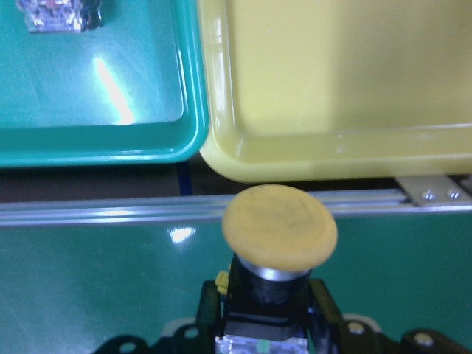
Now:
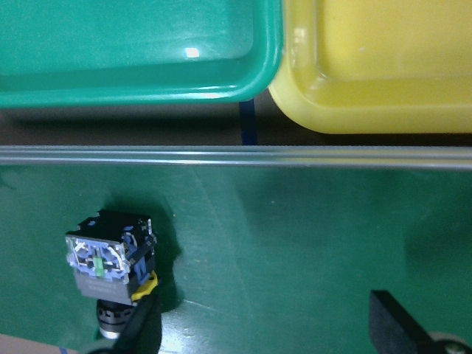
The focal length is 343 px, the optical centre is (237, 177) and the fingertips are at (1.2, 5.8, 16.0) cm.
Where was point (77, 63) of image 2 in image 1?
[18, 124]
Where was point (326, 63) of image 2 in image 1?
[242, 128]
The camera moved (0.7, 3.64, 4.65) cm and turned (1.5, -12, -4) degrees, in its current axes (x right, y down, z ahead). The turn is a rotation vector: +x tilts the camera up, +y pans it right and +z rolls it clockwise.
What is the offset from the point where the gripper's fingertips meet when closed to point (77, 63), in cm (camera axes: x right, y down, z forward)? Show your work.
Match in image 1: (18, 124)
Lens distortion: small
With the camera's turn undone = (18, 124) rotated by (-1.5, 12, 4) degrees = (112, 127)
Parallax in y = 127 - 63 = 64 px
Pixels from centre = 127 - 177 = -50 px
Depth = (focal length × move down - pixels from centre × move ahead) / parallax = (343 × 3.64 - (-50) × 4.65) / 64 = (1248.52 - (-232.5)) / 64 = 1481.02 / 64 = 23.1 cm
Right of the camera = (x - centre x) × depth / focal length = (77 - 237) × 23.1 / 343 = -10.8 cm
Down from the camera = (y - centre y) × depth / focal length = (63 - 177) × 23.1 / 343 = -7.7 cm
Offset = (right, down, depth) - fingertips = (-10.8, -7.7, 23.1) - (1.2, 5.8, 16.0) = (-12.0, -13.5, 7.1) cm
If I closed now, would that point be between the fingertips? no
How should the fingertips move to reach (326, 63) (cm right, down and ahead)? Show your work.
Match in image 1: (242, 128)
Lens distortion: small
With the camera's turn undone = (242, 128) rotated by (-1.5, 12, 4) degrees = (318, 139)
Parallax in y = 139 - 63 = 76 px
Pixels from centre = 139 - 177 = -38 px
Depth = (focal length × move down - pixels from centre × move ahead) / parallax = (343 × 3.64 - (-38) × 4.65) / 76 = (1248.52 - (-176.7)) / 76 = 1425.22 / 76 = 18.8 cm
Right of the camera = (x - centre x) × depth / focal length = (326 - 237) × 18.8 / 343 = 4.9 cm
Down from the camera = (y - centre y) × depth / focal length = (63 - 177) × 18.8 / 343 = -6.2 cm
Offset = (right, down, depth) - fingertips = (4.9, -6.2, 18.8) - (1.2, 5.8, 16.0) = (3.7, -12.0, 2.8) cm
If I closed now, would that point be between the fingertips? no
